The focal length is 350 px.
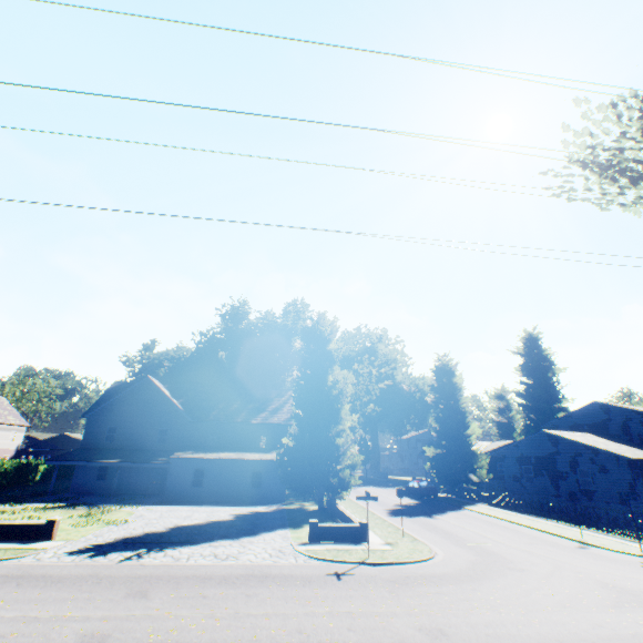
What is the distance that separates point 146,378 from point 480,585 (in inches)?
1377

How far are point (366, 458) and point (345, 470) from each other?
44436 mm

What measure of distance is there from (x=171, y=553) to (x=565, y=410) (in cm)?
6287

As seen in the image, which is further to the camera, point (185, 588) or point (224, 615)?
point (185, 588)

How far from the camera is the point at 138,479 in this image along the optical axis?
34679 mm

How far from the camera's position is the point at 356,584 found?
12.0 meters

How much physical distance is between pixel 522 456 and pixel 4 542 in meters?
38.8

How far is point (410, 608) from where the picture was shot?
1034cm

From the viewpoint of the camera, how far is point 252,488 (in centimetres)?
3125

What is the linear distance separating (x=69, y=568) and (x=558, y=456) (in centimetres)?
3602

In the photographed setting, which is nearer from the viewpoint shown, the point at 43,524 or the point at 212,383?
the point at 43,524

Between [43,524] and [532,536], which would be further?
[532,536]

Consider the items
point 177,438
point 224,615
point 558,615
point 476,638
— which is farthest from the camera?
point 177,438

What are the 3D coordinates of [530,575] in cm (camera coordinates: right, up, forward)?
(777, -954, 1348)

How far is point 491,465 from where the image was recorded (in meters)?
53.2

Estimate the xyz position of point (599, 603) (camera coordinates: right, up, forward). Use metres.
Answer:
(8.48, -8.68, 11.11)

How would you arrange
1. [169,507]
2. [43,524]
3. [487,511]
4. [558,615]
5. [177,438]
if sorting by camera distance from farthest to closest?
[177,438]
[487,511]
[169,507]
[43,524]
[558,615]

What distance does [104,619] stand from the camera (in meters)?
9.07

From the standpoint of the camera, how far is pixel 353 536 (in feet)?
57.7

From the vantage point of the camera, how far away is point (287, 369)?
49.8 meters

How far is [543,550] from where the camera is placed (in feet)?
57.0

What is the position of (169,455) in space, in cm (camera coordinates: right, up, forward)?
(-1448, -1278, 3364)

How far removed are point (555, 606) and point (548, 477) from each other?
2634 cm
